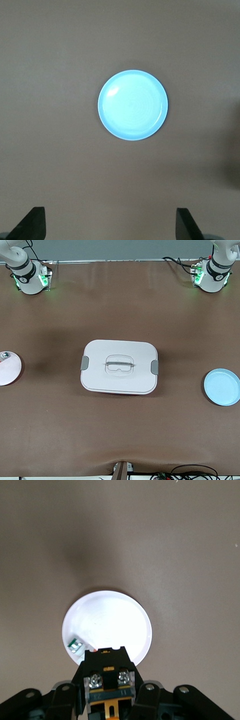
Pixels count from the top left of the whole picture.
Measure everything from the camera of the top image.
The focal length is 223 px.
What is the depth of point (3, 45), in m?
0.604
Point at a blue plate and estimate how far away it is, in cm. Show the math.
Location: (133, 105)
Endpoints: (97, 105), (168, 105)
Span in pixels = 168 − 97 = 71 px
Real span ≈ 18.8 cm
Distance from the camera = focal length × real span / span in pixels = 223 × 18.8 / 71 = 59.0 cm
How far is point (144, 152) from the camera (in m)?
0.623
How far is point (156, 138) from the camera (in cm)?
61.6
